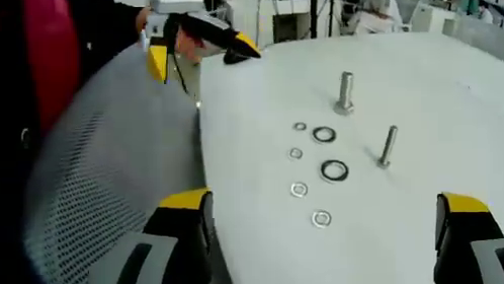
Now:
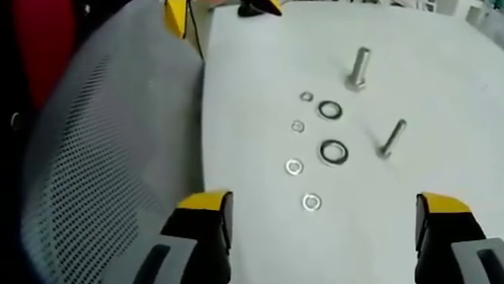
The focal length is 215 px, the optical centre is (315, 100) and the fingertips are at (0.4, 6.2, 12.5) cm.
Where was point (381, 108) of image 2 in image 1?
[372, 124]
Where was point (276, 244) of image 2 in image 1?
[292, 261]
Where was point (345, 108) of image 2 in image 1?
[338, 130]
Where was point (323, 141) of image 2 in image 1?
[322, 162]
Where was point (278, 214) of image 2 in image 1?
[290, 233]
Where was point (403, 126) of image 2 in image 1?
[395, 131]
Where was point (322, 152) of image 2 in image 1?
[323, 172]
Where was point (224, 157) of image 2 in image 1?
[229, 190]
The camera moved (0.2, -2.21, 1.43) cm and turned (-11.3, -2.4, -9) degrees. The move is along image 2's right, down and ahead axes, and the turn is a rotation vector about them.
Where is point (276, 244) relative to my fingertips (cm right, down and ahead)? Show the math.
Match in image 1: (292, 261)
Lens distortion: too large to triangulate
Estimated depth ~ 15.8 cm
Right of the camera ~ -3.4 cm
Down from the camera ~ 12.8 cm
Offset = (right, down, depth) - fingertips = (-3.4, 12.8, 15.8) - (0.4, 6.2, 12.5) = (-3.8, 6.6, 3.3) cm
Would the fingertips close on that exact spot? no
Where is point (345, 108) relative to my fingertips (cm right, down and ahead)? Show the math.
Match in image 1: (338, 130)
Lens distortion: small
Corrected for the turn = (338, 130) rotated by (11.3, 2.4, 9) degrees = (345, 92)
Disparity in y = 92 - 108 = -16 px
Pixels from centre = 92 - 100 = -8 px
Depth = (focal length * move down - pixels from centre * move ahead) / disparity = (215 * (-2.21) - (-8) * 1.43) / (-16) = (-475.15 - (-11.44)) / (-16) = -463.71 / (-16) = 29.0 cm
Right of the camera = (x - centre x) * depth / focal length = (345 - 315) * 29.0 / 215 = 4.0 cm
Down from the camera = (y - centre y) * depth / focal length = (108 - 100) * 29.0 / 215 = 1.1 cm
Offset = (right, down, depth) - fingertips = (4.0, 1.1, 29.0) - (0.4, 6.2, 12.5) = (3.6, -5.1, 16.5) cm
Would the fingertips close on that exact spot? no
